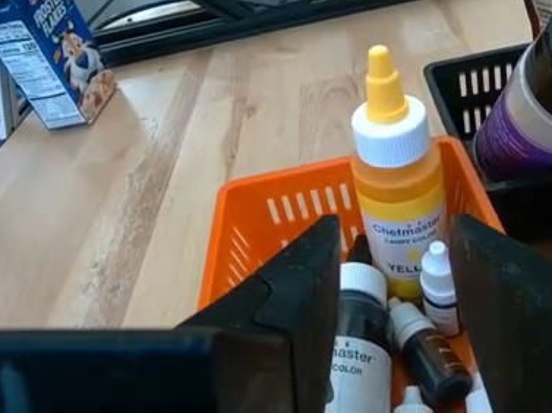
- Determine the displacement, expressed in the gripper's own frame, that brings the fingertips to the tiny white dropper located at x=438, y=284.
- Shift 2.4 cm to the right, 5.5 cm down and 5.7 cm forward.
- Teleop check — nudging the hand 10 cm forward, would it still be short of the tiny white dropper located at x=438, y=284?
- nope
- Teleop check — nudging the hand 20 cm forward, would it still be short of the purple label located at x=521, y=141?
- nope
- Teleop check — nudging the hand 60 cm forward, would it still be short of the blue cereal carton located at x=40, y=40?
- nope
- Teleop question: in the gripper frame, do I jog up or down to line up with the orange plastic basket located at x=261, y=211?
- Shift down.
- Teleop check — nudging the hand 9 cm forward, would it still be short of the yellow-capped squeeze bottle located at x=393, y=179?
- nope
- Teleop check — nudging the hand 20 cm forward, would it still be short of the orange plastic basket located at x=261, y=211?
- nope
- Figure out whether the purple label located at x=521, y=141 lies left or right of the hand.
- Hmm, right.
